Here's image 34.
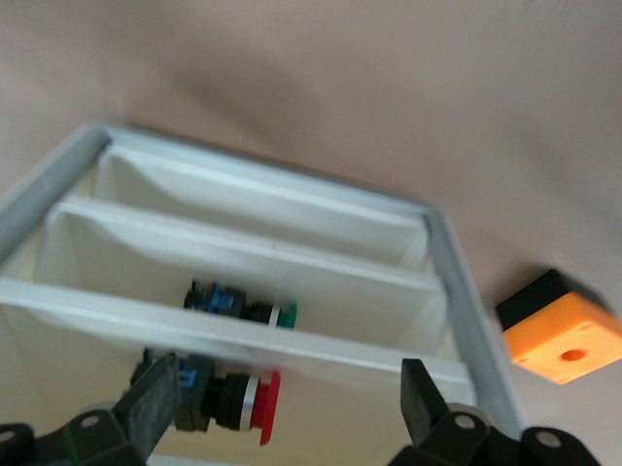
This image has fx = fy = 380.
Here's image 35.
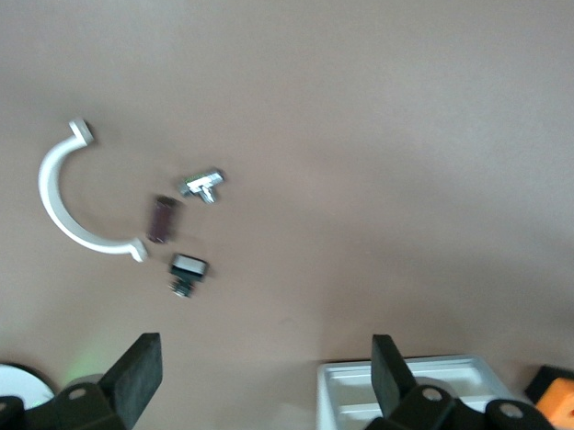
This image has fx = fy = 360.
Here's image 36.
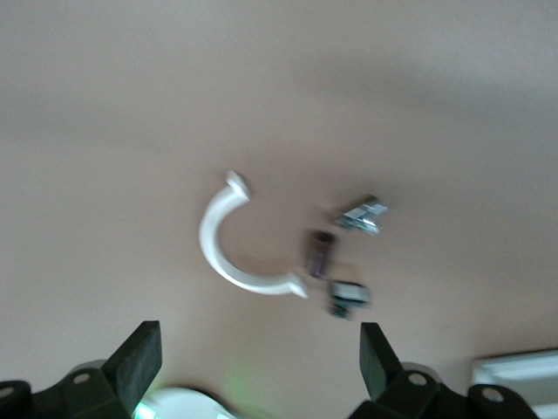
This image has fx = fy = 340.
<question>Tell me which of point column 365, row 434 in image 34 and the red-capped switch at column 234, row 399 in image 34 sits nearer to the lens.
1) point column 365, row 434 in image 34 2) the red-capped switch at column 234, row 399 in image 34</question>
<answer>2</answer>
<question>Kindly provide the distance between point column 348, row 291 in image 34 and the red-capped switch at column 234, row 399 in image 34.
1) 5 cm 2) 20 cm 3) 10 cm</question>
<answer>3</answer>
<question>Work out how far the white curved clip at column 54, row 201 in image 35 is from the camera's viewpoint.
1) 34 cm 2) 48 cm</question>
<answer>2</answer>
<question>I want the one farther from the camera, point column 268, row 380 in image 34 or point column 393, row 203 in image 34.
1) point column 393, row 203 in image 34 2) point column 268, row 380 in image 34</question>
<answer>1</answer>
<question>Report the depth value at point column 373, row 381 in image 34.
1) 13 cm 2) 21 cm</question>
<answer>2</answer>
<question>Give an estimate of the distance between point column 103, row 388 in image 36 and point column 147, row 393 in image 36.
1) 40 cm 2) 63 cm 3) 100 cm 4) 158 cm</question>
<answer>2</answer>
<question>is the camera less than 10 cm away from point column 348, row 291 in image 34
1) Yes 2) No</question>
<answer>2</answer>
